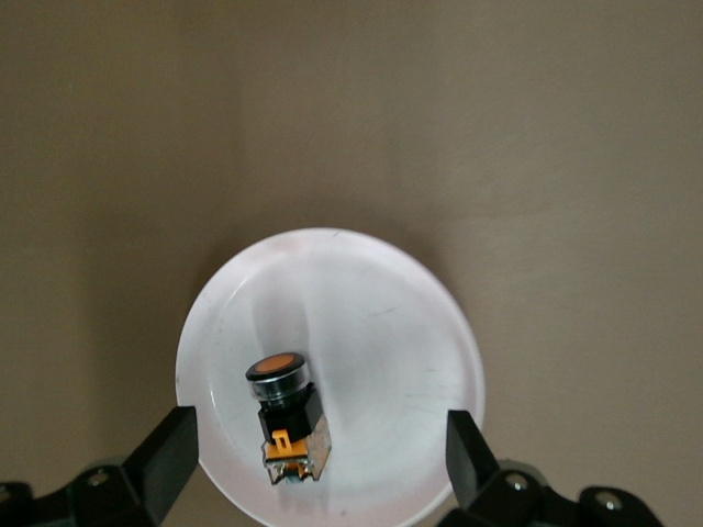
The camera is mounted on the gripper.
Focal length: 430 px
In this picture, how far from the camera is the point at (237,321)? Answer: 27.0 cm
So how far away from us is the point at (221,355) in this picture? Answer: 27.2 cm
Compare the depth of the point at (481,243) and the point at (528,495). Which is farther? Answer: The point at (481,243)
